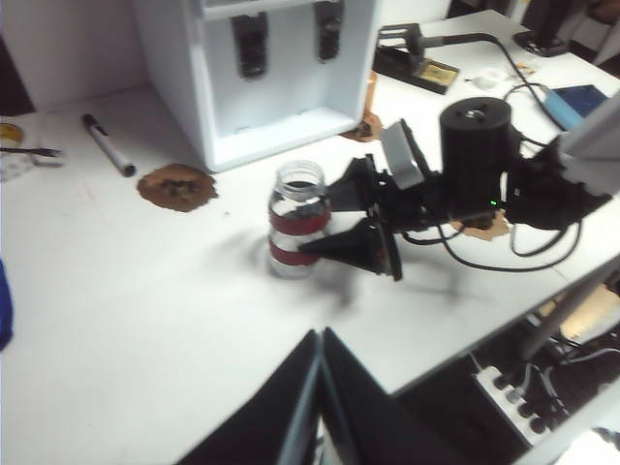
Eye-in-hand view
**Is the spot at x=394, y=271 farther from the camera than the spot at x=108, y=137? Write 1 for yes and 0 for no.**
0

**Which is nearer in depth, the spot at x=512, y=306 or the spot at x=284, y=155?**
the spot at x=512, y=306

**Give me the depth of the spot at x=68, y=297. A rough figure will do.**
roughly 47 centimeters

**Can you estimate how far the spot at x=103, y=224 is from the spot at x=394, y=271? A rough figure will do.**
roughly 36 centimeters

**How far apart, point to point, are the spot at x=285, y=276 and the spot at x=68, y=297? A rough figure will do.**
roughly 23 centimeters

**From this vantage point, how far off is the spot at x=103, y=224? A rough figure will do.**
roughly 54 centimeters

